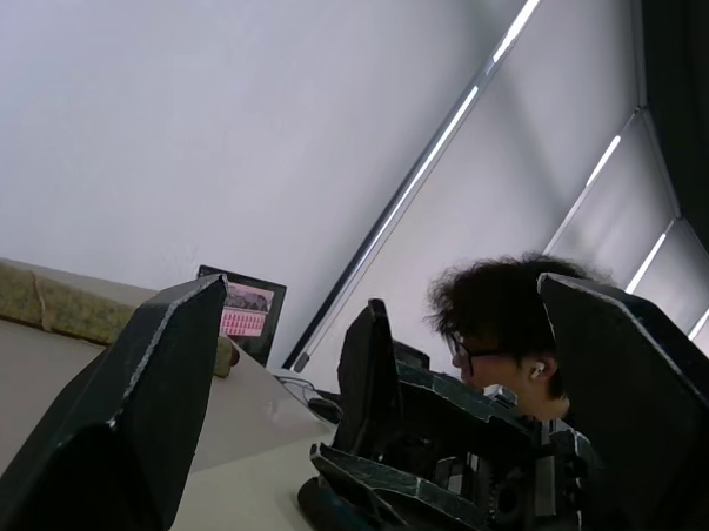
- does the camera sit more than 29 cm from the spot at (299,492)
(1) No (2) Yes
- 2
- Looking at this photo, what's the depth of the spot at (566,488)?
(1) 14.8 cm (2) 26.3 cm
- 1
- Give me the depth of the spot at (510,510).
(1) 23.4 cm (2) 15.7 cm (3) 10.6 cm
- 2
